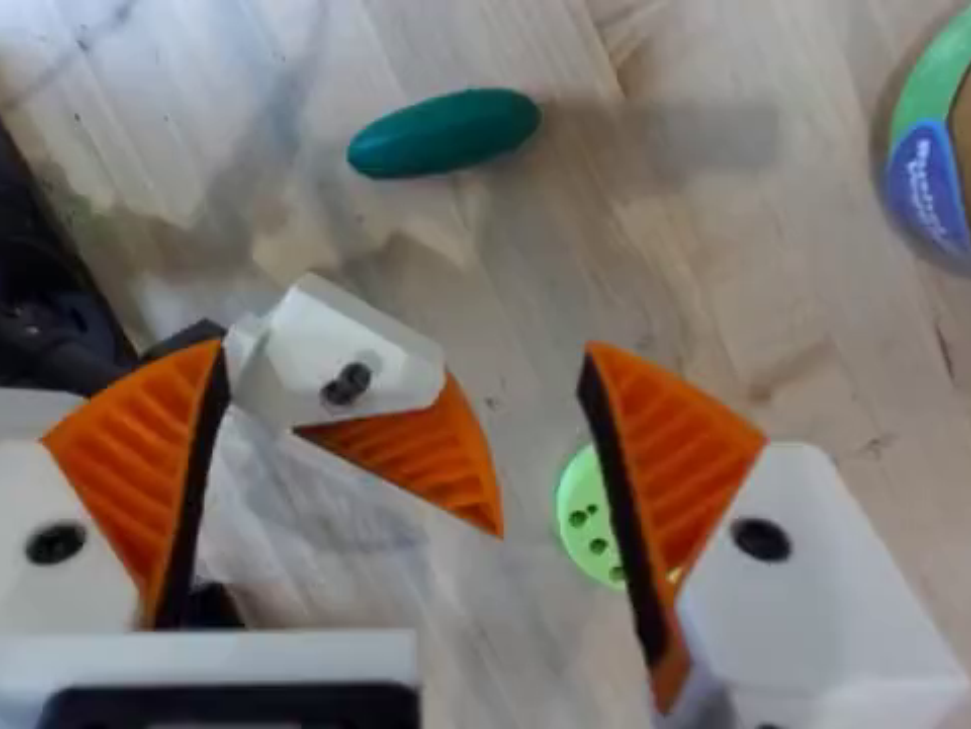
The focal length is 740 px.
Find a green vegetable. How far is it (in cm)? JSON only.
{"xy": [442, 132], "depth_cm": 32.7}
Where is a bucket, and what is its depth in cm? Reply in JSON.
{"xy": [959, 140], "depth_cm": 24.9}
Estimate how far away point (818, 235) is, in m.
0.343
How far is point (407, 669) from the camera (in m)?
0.093
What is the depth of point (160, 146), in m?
0.377
